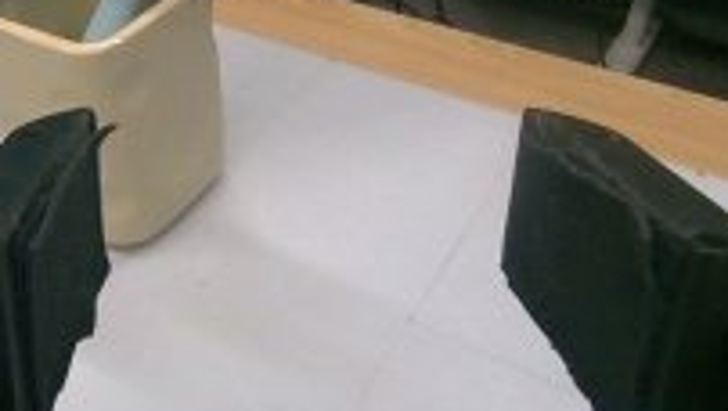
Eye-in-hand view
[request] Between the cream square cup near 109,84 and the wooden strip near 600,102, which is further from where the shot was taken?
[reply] wooden strip
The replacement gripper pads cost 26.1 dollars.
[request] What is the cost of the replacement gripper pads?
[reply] The replacement gripper pads cost 26.1 dollars.
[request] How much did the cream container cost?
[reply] Can't tell from the photo.
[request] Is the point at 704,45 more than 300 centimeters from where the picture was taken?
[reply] No.
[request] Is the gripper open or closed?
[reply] The gripper is open.
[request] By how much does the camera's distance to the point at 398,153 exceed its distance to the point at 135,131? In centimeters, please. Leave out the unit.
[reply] 10.2
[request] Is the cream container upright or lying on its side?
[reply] Upright.
